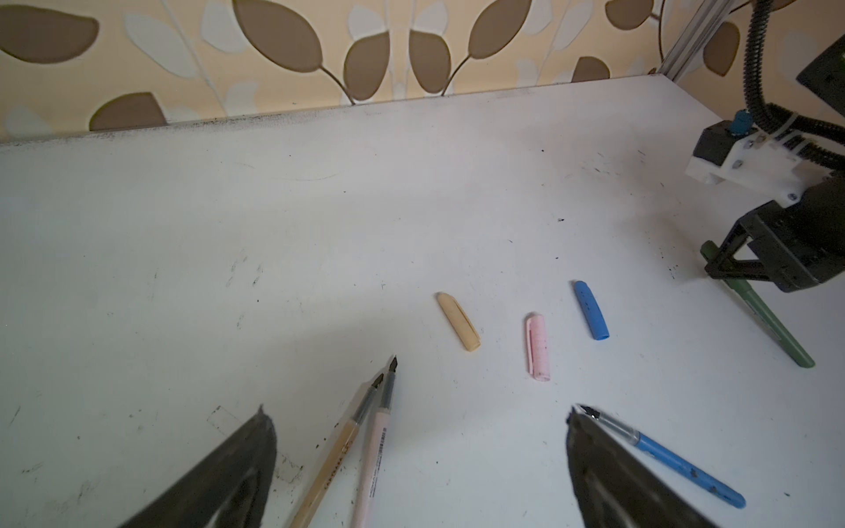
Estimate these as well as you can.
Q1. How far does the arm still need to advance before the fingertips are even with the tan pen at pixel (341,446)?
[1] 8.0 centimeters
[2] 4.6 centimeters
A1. [1] 8.0 centimeters

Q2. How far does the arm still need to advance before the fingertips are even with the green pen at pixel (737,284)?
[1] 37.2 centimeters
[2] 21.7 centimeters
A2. [2] 21.7 centimeters

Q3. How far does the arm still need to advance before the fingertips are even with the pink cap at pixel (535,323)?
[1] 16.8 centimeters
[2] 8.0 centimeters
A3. [1] 16.8 centimeters

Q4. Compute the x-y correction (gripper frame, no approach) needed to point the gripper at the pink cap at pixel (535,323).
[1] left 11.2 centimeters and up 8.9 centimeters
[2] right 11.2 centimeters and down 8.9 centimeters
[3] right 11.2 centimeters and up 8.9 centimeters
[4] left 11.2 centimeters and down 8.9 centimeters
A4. [2] right 11.2 centimeters and down 8.9 centimeters

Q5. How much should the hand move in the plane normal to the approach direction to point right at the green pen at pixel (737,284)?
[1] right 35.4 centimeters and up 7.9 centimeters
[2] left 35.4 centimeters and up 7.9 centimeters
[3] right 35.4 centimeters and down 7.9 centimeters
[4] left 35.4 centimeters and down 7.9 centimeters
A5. [3] right 35.4 centimeters and down 7.9 centimeters

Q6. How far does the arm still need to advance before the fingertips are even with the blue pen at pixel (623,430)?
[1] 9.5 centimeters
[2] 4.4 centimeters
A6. [1] 9.5 centimeters

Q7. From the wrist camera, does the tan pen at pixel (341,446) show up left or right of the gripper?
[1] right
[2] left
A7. [2] left

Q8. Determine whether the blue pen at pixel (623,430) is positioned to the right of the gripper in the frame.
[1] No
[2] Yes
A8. [2] Yes

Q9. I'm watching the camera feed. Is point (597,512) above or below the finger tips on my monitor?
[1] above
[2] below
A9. [2] below

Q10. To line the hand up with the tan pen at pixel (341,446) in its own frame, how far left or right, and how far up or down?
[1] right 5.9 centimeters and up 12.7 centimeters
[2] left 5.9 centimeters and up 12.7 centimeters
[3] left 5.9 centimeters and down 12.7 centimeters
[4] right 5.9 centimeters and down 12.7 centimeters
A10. [3] left 5.9 centimeters and down 12.7 centimeters

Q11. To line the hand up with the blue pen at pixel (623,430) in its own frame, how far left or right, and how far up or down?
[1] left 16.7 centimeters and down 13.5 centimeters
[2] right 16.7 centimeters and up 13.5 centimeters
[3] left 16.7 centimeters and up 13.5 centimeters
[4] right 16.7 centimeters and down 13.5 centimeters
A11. [4] right 16.7 centimeters and down 13.5 centimeters

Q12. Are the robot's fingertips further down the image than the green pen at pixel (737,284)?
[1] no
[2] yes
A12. [2] yes

